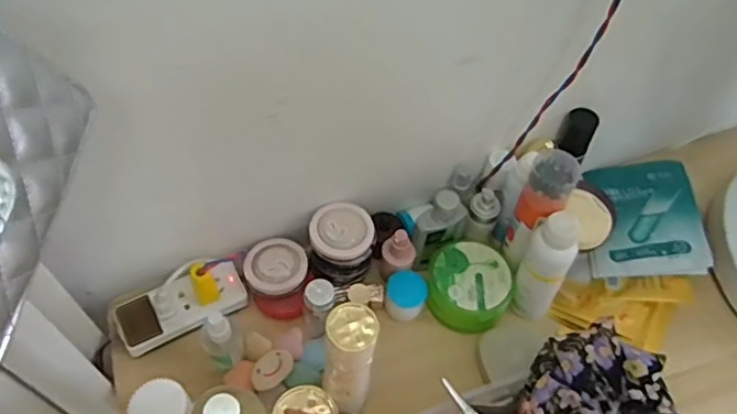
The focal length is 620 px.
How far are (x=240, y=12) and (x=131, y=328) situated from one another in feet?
1.210

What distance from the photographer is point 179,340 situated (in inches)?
27.19

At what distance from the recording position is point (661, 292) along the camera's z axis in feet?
2.377

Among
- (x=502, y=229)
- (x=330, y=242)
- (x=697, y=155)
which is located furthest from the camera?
(x=697, y=155)

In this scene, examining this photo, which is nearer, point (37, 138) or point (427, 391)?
point (37, 138)

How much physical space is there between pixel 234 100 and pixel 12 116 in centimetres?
28.7

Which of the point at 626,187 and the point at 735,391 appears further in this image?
the point at 626,187

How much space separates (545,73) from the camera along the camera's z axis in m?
0.658

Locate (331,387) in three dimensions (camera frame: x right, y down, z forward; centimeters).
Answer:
(-3.7, 17.9, 61.3)

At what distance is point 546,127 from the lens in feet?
2.417

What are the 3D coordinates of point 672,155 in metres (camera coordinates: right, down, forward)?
(0.433, -0.073, 0.877)

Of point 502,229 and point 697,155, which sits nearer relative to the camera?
point 502,229

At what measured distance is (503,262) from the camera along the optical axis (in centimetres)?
72.5

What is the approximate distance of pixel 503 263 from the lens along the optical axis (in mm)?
724

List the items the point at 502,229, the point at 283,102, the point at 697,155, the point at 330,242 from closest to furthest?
1. the point at 283,102
2. the point at 330,242
3. the point at 502,229
4. the point at 697,155

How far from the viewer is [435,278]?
71.2 cm

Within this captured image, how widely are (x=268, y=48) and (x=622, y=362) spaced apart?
1.512 ft

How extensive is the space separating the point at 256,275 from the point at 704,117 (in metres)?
0.611

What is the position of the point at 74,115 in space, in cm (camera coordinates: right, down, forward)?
(-14.9, -4.7, 31.3)

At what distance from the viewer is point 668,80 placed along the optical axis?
30.64 inches

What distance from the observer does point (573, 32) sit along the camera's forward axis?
2.024 feet

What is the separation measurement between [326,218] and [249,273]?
0.108m

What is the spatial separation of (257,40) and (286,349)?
33.2 cm
